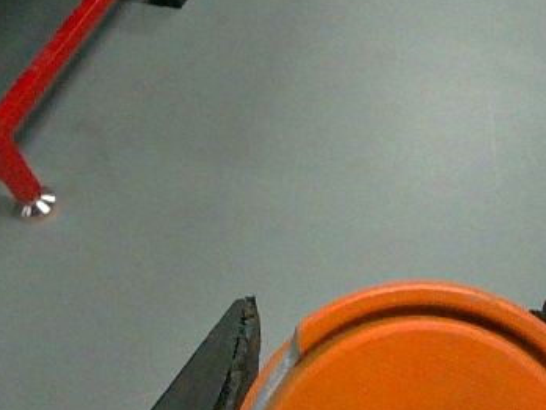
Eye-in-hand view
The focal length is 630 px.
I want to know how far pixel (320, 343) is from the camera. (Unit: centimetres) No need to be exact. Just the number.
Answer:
7
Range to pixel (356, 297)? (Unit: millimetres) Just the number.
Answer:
76
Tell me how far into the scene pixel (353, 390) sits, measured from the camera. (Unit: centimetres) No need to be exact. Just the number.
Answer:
7
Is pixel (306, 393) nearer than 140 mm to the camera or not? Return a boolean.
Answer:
true
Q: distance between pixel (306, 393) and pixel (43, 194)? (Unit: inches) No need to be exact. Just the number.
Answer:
52
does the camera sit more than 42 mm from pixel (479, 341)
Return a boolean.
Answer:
true
